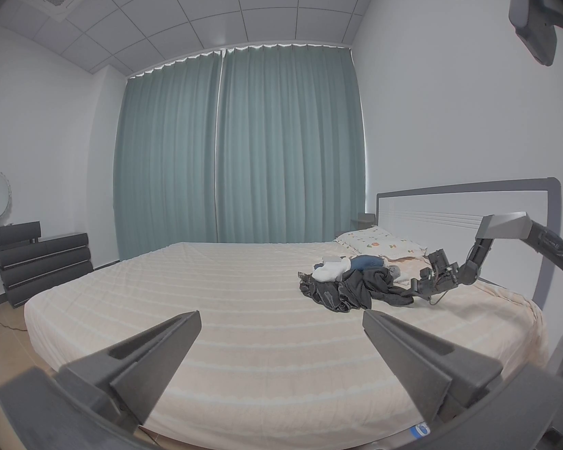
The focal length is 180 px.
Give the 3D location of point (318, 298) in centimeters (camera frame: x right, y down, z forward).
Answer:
(13.2, 26.0, 59.6)

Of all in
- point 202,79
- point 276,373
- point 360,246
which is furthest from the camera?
point 202,79

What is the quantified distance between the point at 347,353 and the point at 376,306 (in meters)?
0.255

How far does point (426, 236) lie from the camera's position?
91.3cm

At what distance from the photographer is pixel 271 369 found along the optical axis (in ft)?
1.015

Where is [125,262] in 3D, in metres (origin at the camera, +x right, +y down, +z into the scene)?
(-1.037, 0.246, 0.927)

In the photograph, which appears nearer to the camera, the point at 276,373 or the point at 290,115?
the point at 276,373

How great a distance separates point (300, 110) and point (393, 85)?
102.7 cm

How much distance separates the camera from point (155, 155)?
6.110ft

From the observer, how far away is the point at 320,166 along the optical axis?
187.0cm

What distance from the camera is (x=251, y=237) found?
1959 mm

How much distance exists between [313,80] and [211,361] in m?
2.549

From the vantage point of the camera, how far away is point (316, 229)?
1.946 meters

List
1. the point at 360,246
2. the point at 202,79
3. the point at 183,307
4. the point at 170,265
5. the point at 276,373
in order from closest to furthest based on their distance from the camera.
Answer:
the point at 276,373, the point at 183,307, the point at 170,265, the point at 360,246, the point at 202,79

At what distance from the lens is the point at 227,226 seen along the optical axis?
195.2cm

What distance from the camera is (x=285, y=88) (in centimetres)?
176.8

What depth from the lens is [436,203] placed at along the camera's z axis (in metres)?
0.826

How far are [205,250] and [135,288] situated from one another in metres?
0.757

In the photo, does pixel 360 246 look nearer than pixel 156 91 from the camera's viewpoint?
Yes

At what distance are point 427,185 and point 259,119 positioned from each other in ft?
5.724

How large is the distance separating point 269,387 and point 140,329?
0.407 m

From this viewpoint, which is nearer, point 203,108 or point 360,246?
point 360,246

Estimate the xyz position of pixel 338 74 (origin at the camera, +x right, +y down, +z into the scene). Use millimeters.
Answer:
(706, -1867, 1734)
